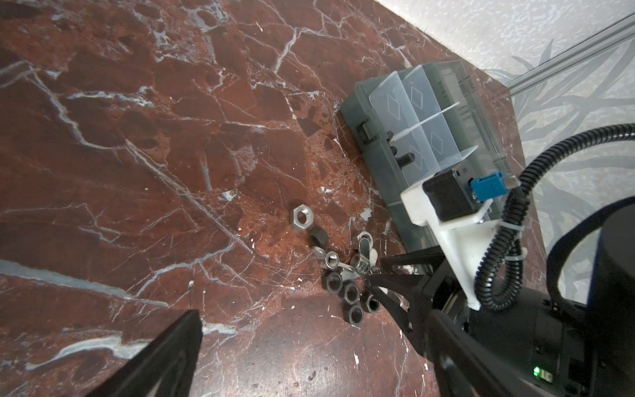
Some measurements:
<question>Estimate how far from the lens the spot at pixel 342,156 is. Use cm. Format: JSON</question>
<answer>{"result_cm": 30}</answer>
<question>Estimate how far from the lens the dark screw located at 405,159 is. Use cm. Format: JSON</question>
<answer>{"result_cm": 31}</answer>
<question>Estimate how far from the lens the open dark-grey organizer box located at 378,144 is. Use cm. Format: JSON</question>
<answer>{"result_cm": 28}</answer>
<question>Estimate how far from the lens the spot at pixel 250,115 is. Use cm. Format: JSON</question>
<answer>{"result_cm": 25}</answer>
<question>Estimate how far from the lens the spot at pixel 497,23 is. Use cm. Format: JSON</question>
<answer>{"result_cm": 49}</answer>
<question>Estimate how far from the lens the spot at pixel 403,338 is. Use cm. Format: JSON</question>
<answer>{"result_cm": 29}</answer>
